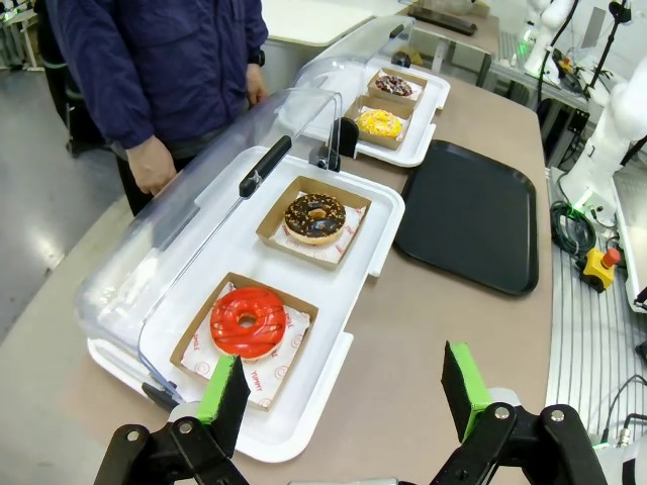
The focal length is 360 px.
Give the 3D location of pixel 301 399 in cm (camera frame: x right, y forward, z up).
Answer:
(-3.4, 40.2, -16.0)

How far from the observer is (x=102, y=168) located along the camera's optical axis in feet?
6.133

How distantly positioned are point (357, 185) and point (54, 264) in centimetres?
166.2

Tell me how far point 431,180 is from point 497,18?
7.068ft

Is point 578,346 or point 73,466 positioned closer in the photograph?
point 578,346

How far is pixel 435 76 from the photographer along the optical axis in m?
0.913

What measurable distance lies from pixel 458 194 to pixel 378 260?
0.845ft

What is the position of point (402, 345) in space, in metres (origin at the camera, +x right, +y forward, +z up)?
(0.095, 0.465, -0.110)

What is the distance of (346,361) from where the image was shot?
0.446 metres

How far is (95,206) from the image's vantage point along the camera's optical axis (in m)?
1.704

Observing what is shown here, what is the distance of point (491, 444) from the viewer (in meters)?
0.082

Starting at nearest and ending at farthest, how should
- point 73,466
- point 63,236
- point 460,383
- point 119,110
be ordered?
point 460,383 → point 119,110 → point 73,466 → point 63,236

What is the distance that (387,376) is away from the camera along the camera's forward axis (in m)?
0.436

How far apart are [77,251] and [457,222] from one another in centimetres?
173.9

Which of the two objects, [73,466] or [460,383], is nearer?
[460,383]

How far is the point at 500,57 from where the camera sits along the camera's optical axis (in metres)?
1.525

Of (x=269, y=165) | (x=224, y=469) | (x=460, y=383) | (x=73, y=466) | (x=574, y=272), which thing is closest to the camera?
(x=224, y=469)

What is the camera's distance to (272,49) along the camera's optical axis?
41.20 inches

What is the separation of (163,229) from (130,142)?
0.283 m

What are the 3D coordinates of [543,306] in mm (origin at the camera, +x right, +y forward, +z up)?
(343, 519, -73)

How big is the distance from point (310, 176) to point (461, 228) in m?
0.275

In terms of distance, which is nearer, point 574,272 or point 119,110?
point 119,110

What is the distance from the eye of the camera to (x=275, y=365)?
1.392ft
